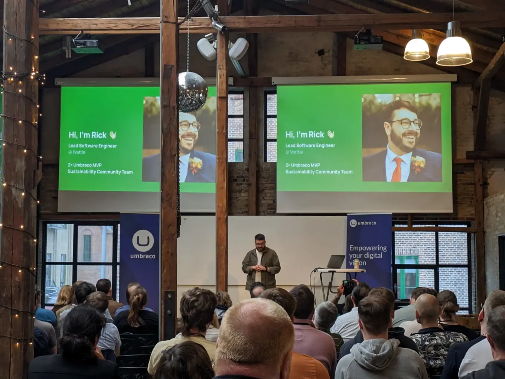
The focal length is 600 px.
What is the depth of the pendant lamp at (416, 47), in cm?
664.1
